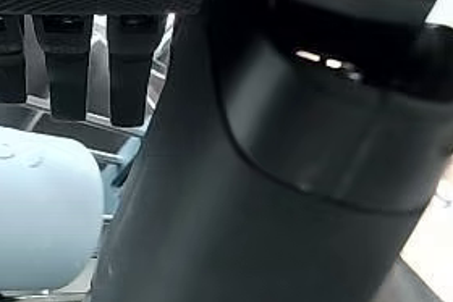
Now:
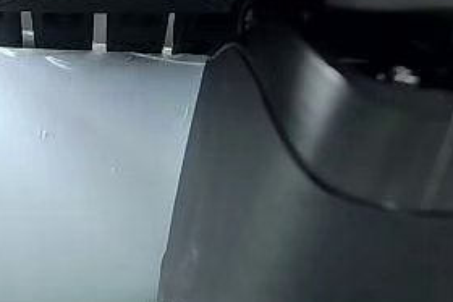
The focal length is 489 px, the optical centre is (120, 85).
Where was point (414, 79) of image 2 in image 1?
on the gripper
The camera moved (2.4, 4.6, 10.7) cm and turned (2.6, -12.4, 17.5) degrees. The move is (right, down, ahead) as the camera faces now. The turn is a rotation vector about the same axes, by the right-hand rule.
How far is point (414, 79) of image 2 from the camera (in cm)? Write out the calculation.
In image 1: it moves with the camera, so can't triangulate
Estimated depth ~ 5.8 cm
